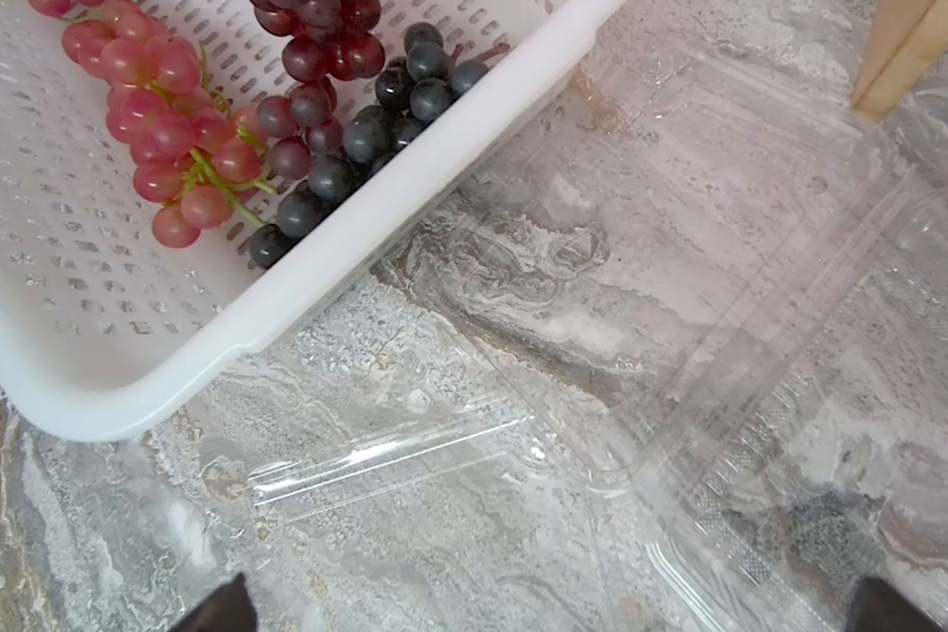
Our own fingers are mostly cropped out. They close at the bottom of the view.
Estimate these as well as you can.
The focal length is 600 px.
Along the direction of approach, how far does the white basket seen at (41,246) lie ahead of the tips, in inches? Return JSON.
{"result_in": 5.2}
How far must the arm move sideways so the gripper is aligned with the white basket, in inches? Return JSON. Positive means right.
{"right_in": -7.1}
